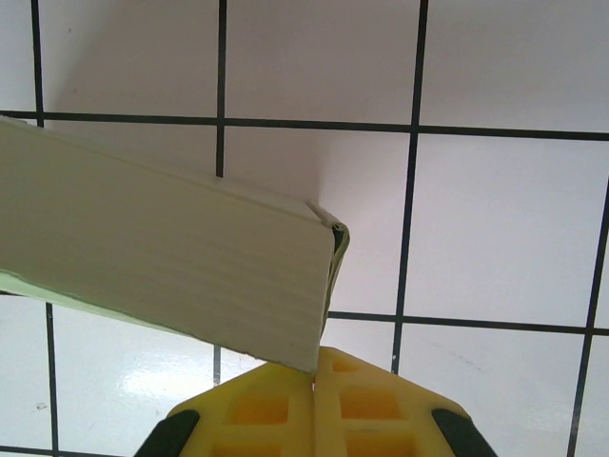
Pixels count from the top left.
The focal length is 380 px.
depth at point (x=538, y=41): 7.1 inches.
depth at point (x=409, y=163): 7.6 inches.
depth at point (x=127, y=422): 8.8 inches.
depth at point (x=475, y=357): 8.0 inches.
